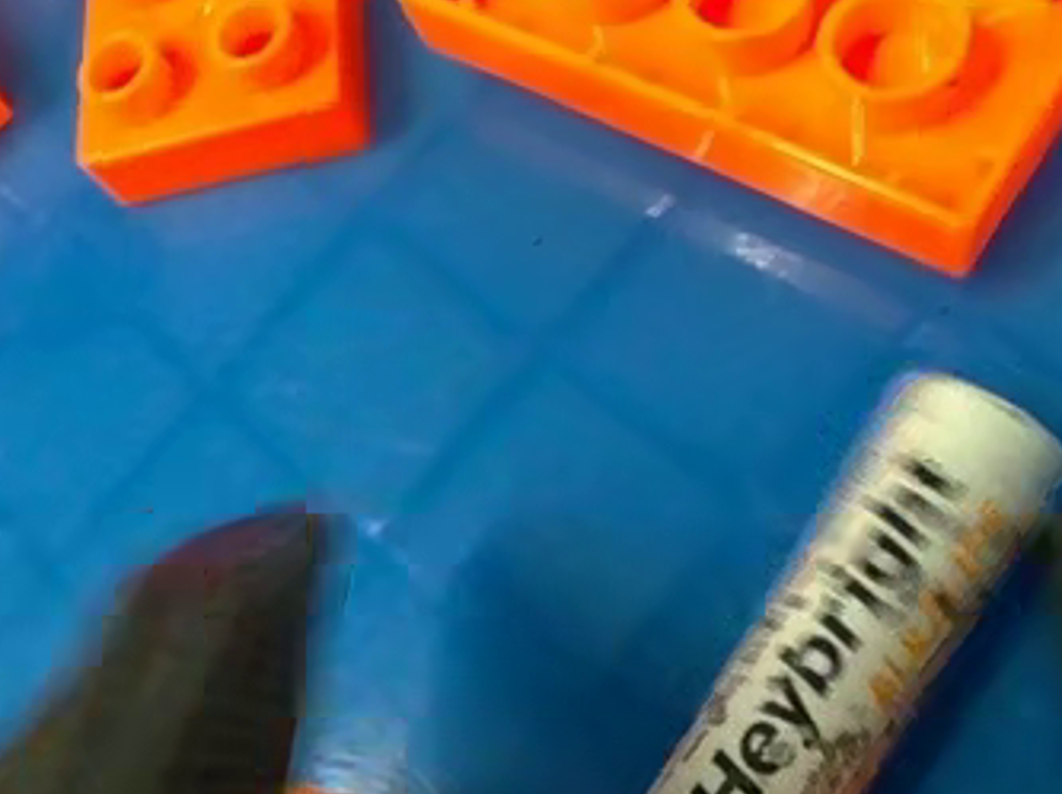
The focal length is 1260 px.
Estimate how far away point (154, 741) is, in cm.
6.7
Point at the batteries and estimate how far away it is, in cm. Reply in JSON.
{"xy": [849, 658], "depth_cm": 9.6}
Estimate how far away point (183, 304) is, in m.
0.137
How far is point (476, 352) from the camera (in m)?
0.124
